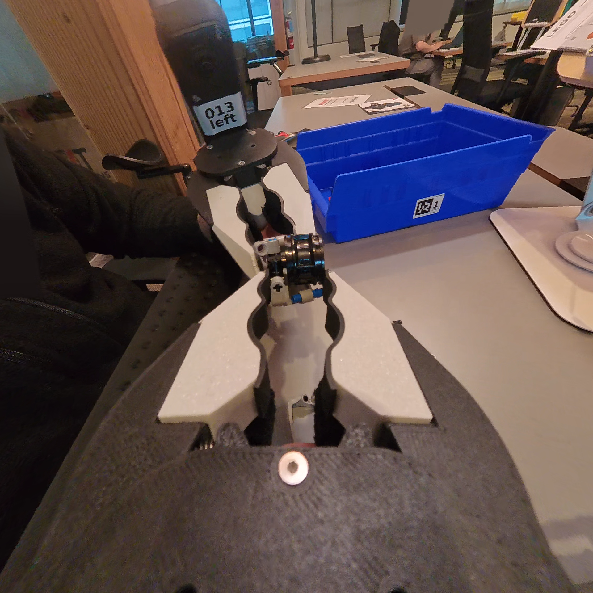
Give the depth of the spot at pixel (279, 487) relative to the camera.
I'd estimate 4.7 cm.
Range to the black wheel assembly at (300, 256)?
It's about 13.1 cm away.
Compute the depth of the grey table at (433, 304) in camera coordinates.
The grey table at (433, 304) sits about 27.1 cm away.
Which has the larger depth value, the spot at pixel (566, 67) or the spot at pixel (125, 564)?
The spot at pixel (566, 67) is more distant.
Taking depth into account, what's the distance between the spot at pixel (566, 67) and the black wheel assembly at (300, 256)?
~39.2 cm
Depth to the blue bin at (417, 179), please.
The depth is 31.4 cm.
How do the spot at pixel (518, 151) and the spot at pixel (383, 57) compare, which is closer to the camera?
The spot at pixel (518, 151), by the look of it.
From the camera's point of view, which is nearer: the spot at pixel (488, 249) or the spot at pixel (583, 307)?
The spot at pixel (583, 307), I think.
